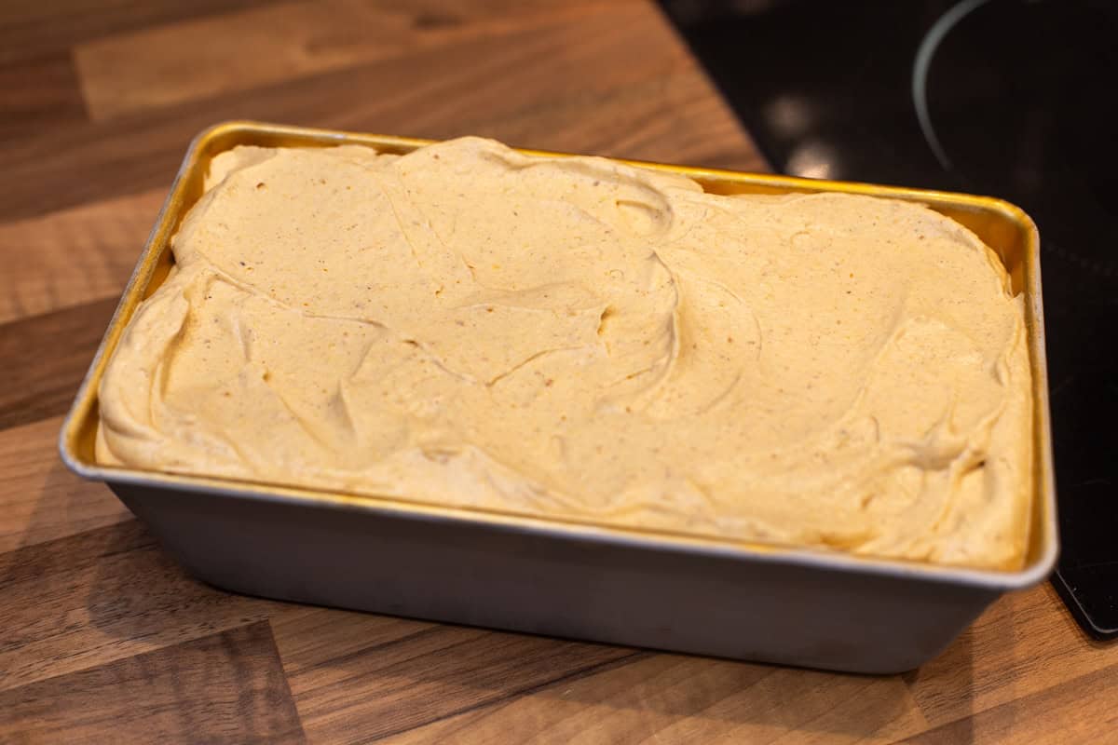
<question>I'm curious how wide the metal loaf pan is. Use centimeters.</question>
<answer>11.2</answer>
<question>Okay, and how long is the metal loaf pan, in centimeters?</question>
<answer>23.3</answer>
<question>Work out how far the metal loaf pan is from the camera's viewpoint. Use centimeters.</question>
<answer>36.7</answer>
